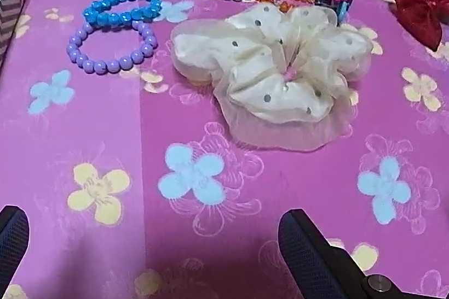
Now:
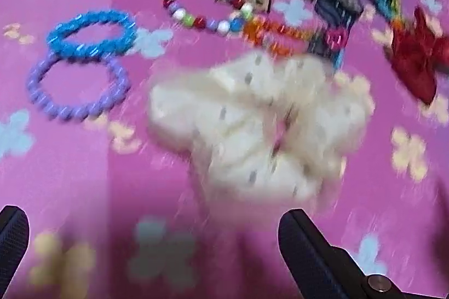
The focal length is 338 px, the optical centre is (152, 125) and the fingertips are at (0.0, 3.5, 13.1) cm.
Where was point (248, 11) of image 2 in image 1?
out of view
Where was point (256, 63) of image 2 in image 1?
[264, 11]
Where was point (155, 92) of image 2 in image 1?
[177, 39]
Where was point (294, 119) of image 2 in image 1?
[300, 49]
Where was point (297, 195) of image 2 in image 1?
[311, 114]
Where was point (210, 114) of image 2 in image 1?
[224, 48]
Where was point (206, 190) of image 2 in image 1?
[228, 116]
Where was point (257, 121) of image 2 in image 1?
[266, 52]
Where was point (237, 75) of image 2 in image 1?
[248, 20]
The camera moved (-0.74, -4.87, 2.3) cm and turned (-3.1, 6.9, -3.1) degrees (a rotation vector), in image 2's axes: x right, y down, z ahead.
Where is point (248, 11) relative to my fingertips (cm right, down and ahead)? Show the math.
In image 1: out of view, so can't triangulate
Depth ≈ 25.5 cm
Right of the camera ≈ 7.8 cm
Down from the camera ≈ -9.2 cm
From the fingertips = (right, down, depth) - fingertips = (7.8, -9.2, 25.5) - (0.0, 3.5, 13.1) = (7.8, -12.7, 12.4) cm
Between the fingers? no
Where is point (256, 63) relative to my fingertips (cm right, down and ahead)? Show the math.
In image 1: (264, 11)
Lens distortion: too large to triangulate
Depth ≈ 19.4 cm
Right of the camera ≈ 6.3 cm
Down from the camera ≈ -3.7 cm
From the fingertips = (right, down, depth) - fingertips = (6.3, -3.7, 19.4) - (0.0, 3.5, 13.1) = (6.3, -7.2, 6.3) cm
Between the fingers? no
